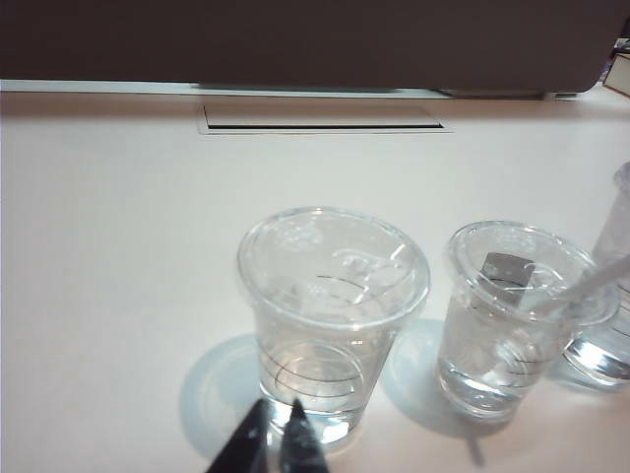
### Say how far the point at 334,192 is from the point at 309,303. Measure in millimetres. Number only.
340

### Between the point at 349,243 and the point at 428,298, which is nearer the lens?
point at 349,243

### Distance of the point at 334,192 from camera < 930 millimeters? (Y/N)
Y.

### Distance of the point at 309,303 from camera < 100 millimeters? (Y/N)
N.

